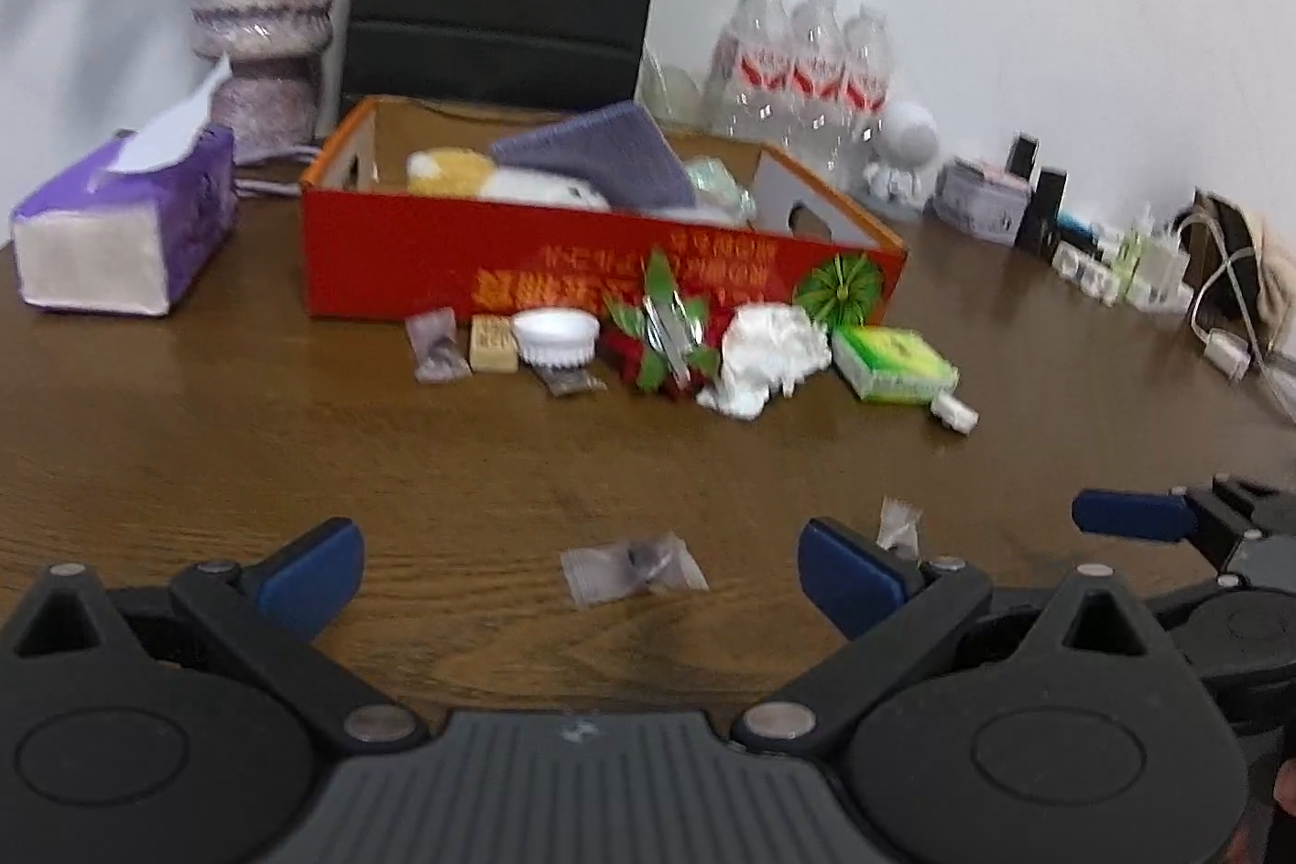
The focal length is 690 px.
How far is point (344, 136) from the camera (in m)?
0.38
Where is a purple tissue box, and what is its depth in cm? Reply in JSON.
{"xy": [129, 225], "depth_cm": 28.3}
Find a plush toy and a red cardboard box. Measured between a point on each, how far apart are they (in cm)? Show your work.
Plush toy: pixel (456, 170), depth ≈ 37.1 cm
Red cardboard box: pixel (424, 257), depth ≈ 32.4 cm
Difference across the image ≈ 5.7 cm
Depth difference = 37.1 - 32.4 = 4.7 cm
Straight-line distance = √(difference across the image² + depth difference²) = √(5.7² + 4.7²) = 7.4 cm
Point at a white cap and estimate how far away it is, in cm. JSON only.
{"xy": [553, 337], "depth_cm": 31.9}
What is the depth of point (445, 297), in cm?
33.8
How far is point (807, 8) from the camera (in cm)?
63.2
